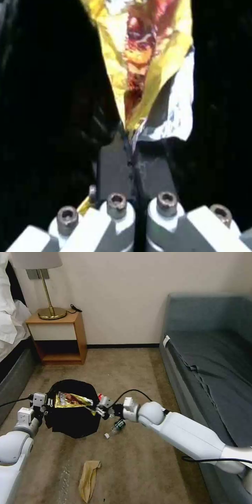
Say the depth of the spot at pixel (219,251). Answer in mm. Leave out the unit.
68
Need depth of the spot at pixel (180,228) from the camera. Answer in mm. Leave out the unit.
83
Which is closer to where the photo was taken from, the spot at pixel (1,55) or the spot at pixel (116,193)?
spot at pixel (116,193)
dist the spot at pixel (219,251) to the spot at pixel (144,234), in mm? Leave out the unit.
36
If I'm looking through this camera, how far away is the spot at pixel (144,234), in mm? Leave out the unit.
99
